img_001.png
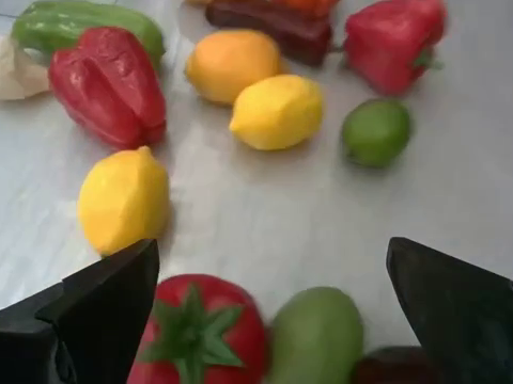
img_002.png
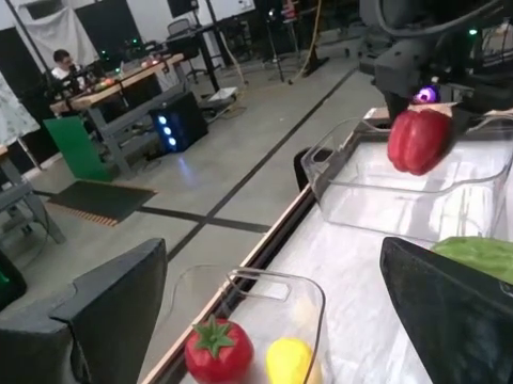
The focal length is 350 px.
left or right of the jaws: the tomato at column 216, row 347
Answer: Left.
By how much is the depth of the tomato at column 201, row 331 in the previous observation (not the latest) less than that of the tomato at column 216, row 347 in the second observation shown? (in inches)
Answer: 7.8 inches.
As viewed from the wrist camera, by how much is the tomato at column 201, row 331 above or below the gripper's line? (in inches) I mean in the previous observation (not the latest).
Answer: Down: 1.8 inches.
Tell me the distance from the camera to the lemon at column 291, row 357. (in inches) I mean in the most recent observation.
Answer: 12.7 inches.
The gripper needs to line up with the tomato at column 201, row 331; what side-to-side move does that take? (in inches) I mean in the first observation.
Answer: Left: 1.1 inches.
